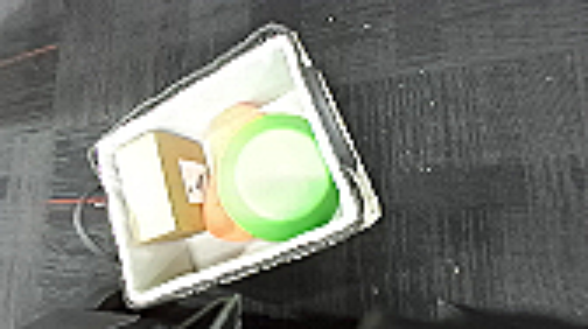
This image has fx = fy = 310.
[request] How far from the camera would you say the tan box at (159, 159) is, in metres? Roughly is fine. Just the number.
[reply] 0.49
